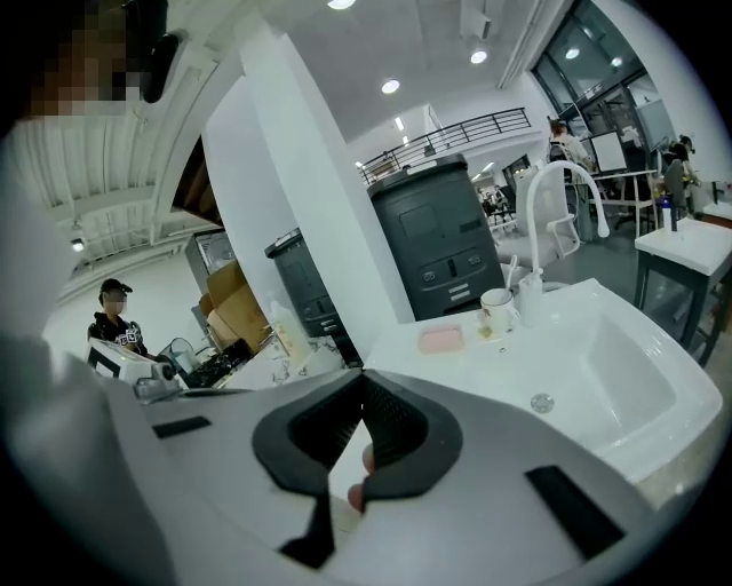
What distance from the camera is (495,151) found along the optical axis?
12.459 ft

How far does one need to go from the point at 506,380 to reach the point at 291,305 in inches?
49.19

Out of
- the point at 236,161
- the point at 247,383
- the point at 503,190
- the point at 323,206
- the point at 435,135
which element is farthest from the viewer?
the point at 435,135

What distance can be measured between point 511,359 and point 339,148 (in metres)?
0.812

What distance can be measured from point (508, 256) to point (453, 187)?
657 mm

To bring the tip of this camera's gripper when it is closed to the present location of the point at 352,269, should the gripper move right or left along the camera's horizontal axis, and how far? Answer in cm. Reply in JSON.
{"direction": "left", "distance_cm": 3.5}

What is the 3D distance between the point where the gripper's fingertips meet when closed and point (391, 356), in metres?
0.397

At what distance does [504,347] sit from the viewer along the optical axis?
13.08 inches

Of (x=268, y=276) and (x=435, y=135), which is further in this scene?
(x=435, y=135)

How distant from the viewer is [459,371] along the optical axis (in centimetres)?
33.4

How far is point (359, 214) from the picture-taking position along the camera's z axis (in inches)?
20.43

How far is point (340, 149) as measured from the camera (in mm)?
526

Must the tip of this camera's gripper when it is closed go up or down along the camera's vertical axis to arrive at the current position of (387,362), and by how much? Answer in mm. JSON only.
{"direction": "down", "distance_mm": 153}

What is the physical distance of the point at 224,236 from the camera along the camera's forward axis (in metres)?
1.686

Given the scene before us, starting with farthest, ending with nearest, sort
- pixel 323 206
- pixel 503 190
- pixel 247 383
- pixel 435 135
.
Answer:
pixel 435 135
pixel 503 190
pixel 247 383
pixel 323 206

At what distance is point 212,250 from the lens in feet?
5.002

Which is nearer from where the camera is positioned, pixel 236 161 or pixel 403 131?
pixel 236 161

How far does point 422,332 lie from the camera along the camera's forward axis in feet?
1.630

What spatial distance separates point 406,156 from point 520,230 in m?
5.250

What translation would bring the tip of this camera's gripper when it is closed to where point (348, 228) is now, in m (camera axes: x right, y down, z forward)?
(-0.046, -0.234, 0.400)

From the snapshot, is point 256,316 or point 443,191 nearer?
point 443,191

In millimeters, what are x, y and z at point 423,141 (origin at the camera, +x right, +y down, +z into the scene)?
(1854, -4685, 4381)

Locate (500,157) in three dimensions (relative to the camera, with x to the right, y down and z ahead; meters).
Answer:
(4.265, -4.132, 3.831)

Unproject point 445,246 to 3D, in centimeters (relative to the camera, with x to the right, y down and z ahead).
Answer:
(36.3, -18.7, 73.3)

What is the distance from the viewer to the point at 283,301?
120.9 cm

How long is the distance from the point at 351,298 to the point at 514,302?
478 millimetres

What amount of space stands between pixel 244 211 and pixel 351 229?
1174 mm
